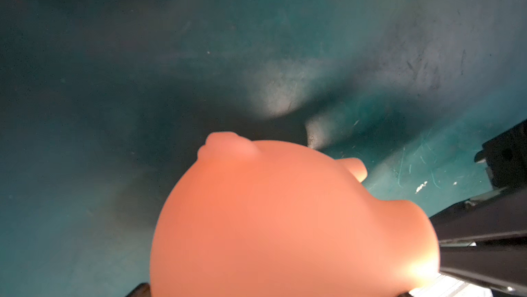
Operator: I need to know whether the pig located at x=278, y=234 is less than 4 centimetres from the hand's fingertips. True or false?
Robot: True.
